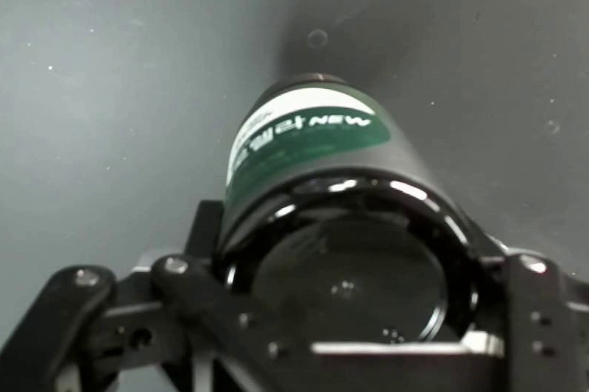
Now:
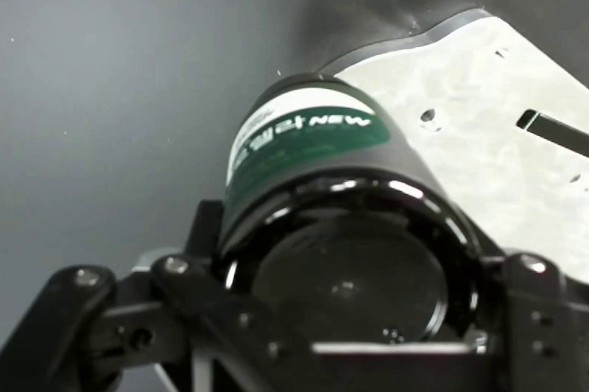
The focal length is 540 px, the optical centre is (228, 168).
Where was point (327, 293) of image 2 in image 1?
moved
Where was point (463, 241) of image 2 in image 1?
on the gripper
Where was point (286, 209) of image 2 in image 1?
moved
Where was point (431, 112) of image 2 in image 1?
hidden
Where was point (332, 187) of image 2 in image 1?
moved
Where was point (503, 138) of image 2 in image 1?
hidden
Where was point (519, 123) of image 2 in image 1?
hidden
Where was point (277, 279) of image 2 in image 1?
moved
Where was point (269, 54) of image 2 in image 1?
hidden
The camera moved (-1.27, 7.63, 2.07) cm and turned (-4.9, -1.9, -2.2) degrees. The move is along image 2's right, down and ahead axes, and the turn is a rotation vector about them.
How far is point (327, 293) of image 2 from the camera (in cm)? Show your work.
In image 1: it moved, so can't triangulate
Depth by eye ≈ 13.1 cm
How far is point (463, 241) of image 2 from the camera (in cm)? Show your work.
In image 1: it moves with the camera, so can't triangulate
Depth by eye ≈ 12.7 cm
